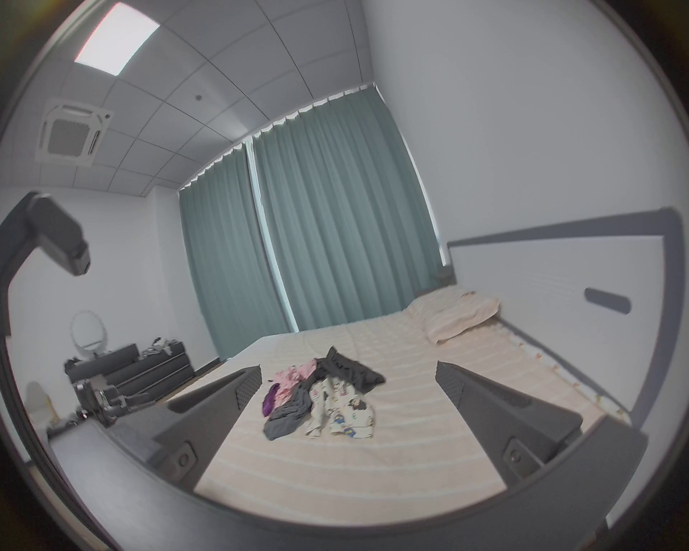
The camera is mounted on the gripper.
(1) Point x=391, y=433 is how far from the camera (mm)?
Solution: 427 mm from the camera.
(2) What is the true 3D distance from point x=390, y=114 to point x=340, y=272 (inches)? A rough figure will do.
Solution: It comes to 72 in.
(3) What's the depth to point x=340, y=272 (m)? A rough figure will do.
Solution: The depth is 1.93 m.
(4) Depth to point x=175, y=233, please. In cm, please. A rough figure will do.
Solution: 222 cm, roughly.
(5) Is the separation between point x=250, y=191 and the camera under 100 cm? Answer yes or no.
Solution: No.
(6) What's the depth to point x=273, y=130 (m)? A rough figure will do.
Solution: It's roughly 1.89 m from the lens.
